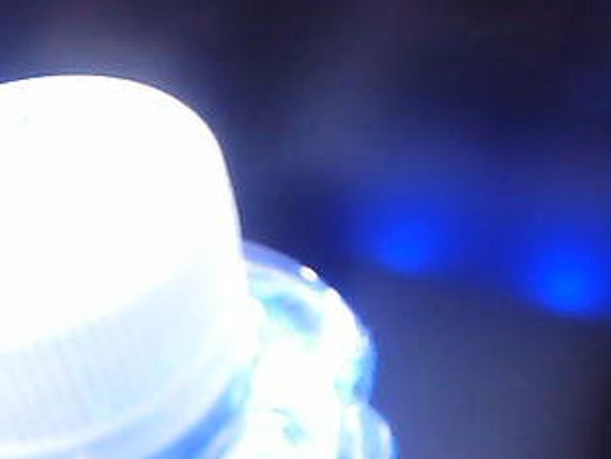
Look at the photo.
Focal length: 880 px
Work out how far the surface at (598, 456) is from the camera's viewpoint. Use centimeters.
~38.1 cm

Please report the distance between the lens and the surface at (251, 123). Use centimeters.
~36.6 cm

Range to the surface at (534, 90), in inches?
~12.1 in

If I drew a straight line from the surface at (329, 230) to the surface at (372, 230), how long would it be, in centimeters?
~2.0 cm

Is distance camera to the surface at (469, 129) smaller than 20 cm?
No

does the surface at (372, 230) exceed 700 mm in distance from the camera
No

